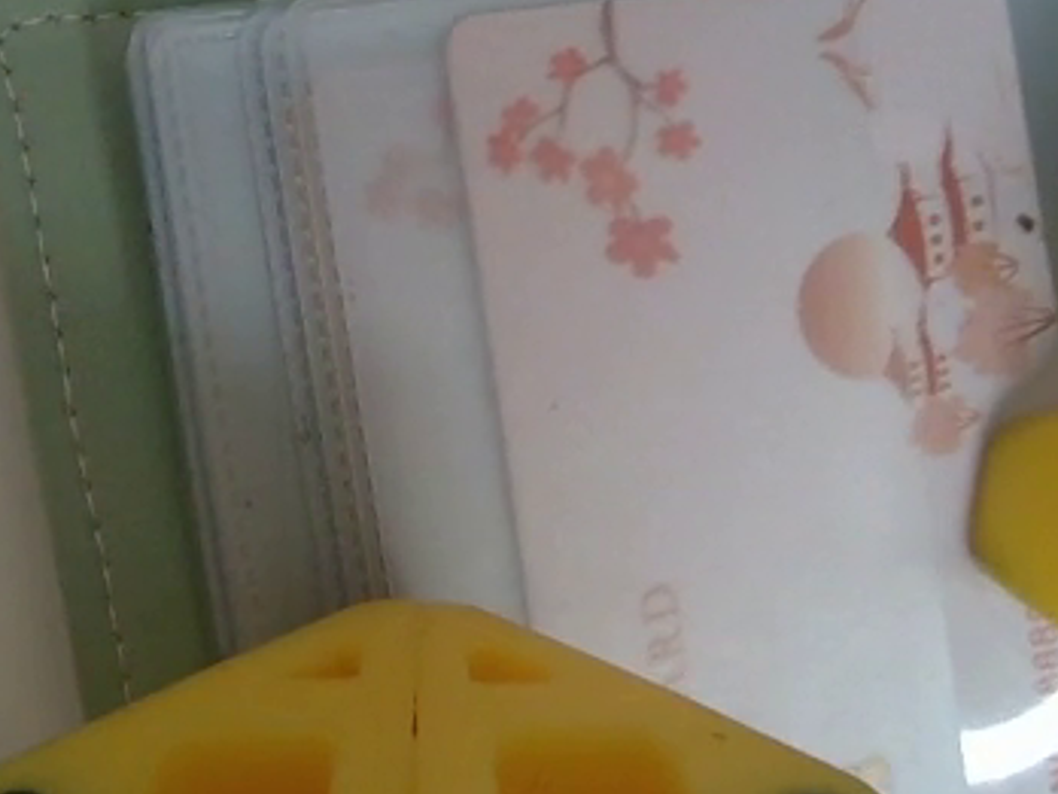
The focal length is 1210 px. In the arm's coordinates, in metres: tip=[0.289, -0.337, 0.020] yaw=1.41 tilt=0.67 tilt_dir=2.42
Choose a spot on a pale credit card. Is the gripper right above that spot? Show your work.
Pale credit card: pixel (737, 406)
Going straight down, the gripper lands at: (360, 632)
Gap right in the image ≈ 0.029 m
Gap up in the image ≈ 0.019 m
Image right, in the arm's axes = (cos(yaw), sin(yaw)) = (cos(1.41), sin(1.41)) = (0.160, 0.987)
Image up, in the arm's axes = (-sin(yaw), cos(yaw)) = (-0.987, 0.160)
Move = gap right * image right + gap up * image up = 0.029 * (0.160, 0.987) + 0.019 * (-0.987, 0.160) = (-0.014, 0.032) m
Goal = tip + move = (0.289, -0.337) + (-0.014, 0.032) = (0.275, -0.305) m
Distance to move = sqrt((-0.014)^2 + 0.032^2) = 0.035 m
Lined up (within 0.02 m)? 0.035 >= 0.02, so no
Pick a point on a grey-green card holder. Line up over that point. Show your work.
Grey-green card holder: pixel (56, 342)
Going straight down, the gripper lands at: (360, 632)
Gap right in the image ≈ -0.026 m
Gap up in the image ≈ 0.025 m
Image right, in the arm's axes = (cos(yaw), sin(yaw)) = (cos(1.41), sin(1.41)) = (0.160, 0.987)
Image up, in the arm's axes = (-sin(yaw), cos(yaw)) = (-0.987, 0.160)
Move = gap right * image right + gap up * image up = -0.026 * (0.160, 0.987) + 0.025 * (-0.987, 0.160) = (-0.029, -0.022) m
Goal = tip + move = (0.289, -0.337) + (-0.029, -0.022) = (0.260, -0.359) m
Distance to move = sqrt((-0.029)^2 + (-0.022)^2) = 0.036 m
Lined up before the move (within 0.02 m)? 0.036 >= 0.02, so no
